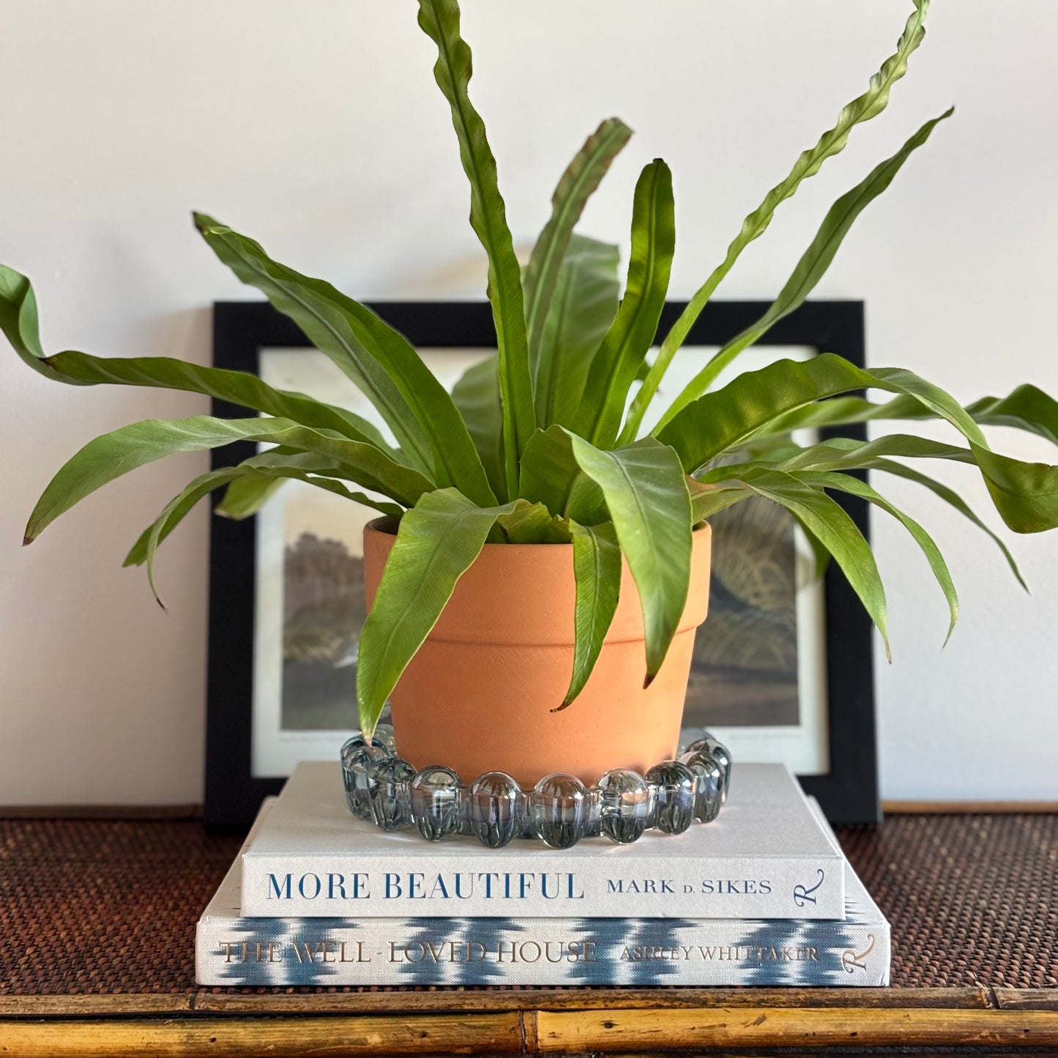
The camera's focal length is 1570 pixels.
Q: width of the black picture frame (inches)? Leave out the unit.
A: 14.7
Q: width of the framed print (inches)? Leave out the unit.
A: 14.7
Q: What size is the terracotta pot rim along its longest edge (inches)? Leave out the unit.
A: 6.5
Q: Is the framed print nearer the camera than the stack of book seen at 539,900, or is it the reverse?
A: stack of book
